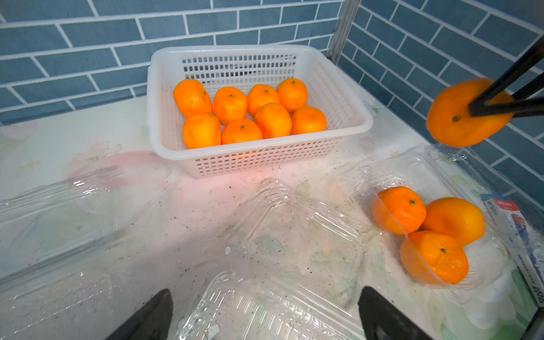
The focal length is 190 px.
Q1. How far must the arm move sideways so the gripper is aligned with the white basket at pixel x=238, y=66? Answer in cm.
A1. left by 6.0cm

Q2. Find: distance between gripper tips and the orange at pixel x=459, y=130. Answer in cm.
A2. 29.4cm

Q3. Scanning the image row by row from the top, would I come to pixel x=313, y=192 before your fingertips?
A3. yes

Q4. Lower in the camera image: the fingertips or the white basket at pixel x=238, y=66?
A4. the fingertips

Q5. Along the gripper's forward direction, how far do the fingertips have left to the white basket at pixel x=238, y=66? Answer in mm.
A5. 423mm

